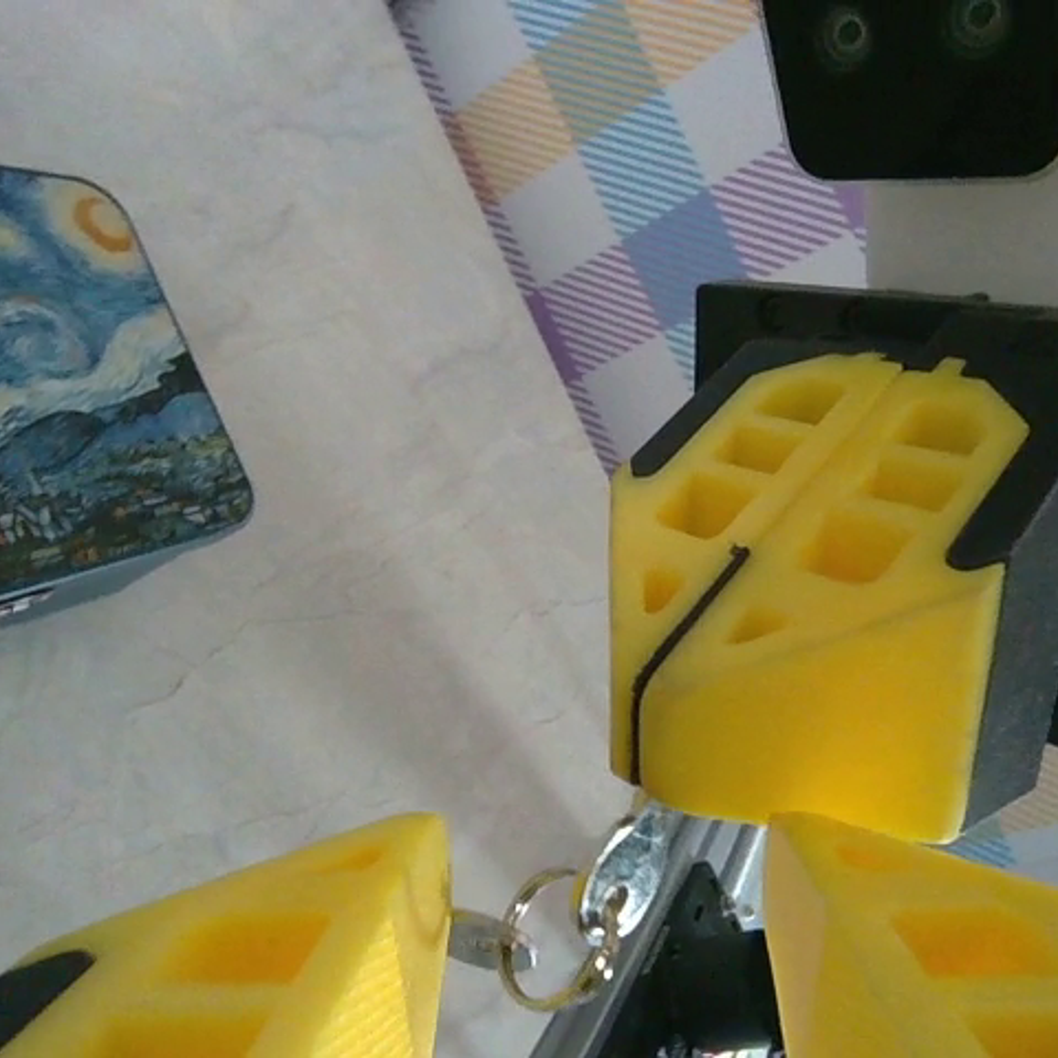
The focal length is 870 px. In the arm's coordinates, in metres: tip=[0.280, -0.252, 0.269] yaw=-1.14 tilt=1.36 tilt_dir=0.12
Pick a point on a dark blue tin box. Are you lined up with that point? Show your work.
Dark blue tin box: pixel (71, 457)
Where the gripper would land if lowered vertically: (607, 859)
Error right in the picture ~ -0.027 m
Error up in the picture ~ 0.149 m
Picture right, in the arm's axes = (cos(yaw), sin(yaw)) = (cos(-1.14), sin(-1.14)) = (0.418, -0.909)
Picture up, in the arm's axes = (-sin(yaw), cos(yaw)) = (0.909, 0.418)
Move = error right * picture right + error up * picture up = -0.027 * (0.418, -0.909) + 0.149 * (0.909, 0.418) = (0.124, 0.087) m
New position = tip + move = (0.280, -0.252) + (0.124, 0.087) = (0.404, -0.165) m
Length of the move = sqrt(0.124**2 + 0.087**2) = 0.151 m
Lined up (within 0.02 m)? 0.151 >= 0.02, so no
